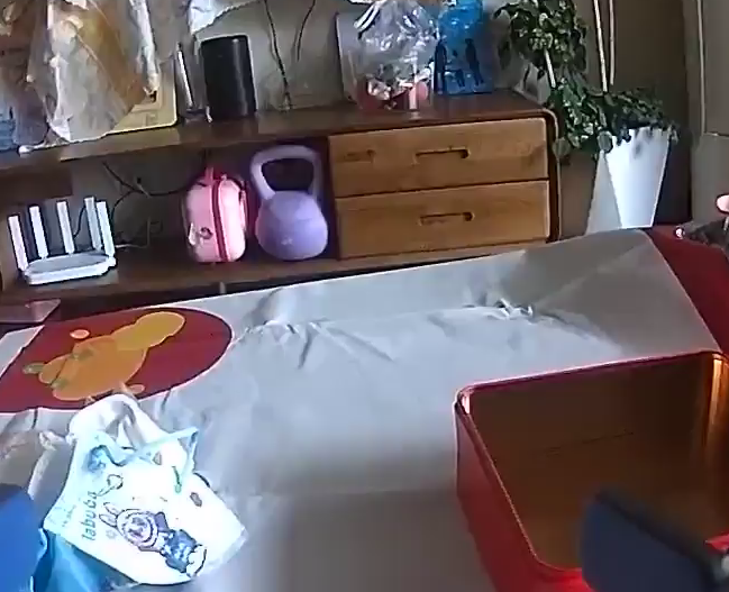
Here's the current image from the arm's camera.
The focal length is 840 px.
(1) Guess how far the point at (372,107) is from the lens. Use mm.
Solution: Its depth is about 1910 mm.
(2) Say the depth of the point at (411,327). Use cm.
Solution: Somewhere near 70.5 cm.
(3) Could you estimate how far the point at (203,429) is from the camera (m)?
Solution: That's 0.574 m.
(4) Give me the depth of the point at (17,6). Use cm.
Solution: The camera is 182.0 cm from the point at (17,6).
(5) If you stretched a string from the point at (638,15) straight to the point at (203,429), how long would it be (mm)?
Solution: Roughly 1657 mm in a straight line.
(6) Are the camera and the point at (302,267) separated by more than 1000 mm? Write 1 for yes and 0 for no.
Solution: 1
